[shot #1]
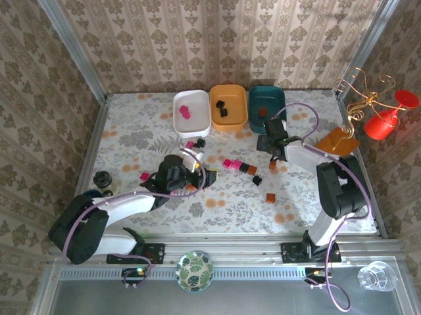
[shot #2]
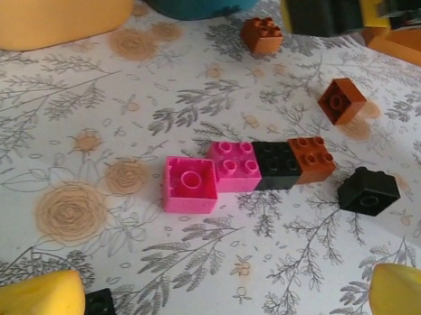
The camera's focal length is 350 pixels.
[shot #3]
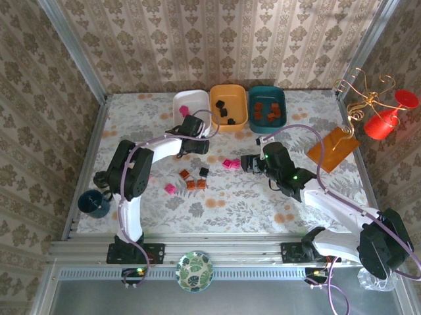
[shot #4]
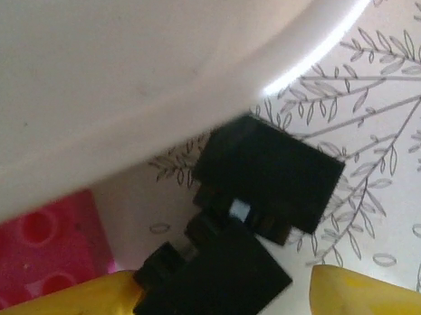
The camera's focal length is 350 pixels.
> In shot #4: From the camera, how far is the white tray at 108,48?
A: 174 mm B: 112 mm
B
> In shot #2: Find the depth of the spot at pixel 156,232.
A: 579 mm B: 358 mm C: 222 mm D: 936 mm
C
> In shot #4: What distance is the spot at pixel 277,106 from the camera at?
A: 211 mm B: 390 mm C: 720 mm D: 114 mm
D
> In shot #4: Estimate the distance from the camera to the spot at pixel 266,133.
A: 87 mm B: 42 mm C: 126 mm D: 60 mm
A
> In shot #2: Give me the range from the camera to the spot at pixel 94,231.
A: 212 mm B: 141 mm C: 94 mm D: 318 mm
A
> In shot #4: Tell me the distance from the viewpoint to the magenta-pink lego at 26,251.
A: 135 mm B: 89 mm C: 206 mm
B
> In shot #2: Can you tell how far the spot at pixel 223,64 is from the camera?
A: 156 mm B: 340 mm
B
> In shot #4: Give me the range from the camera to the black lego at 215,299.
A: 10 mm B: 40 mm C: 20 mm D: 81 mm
D
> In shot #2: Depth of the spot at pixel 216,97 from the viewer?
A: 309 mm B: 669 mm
A
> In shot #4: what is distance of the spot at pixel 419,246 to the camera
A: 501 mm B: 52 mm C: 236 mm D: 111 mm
D
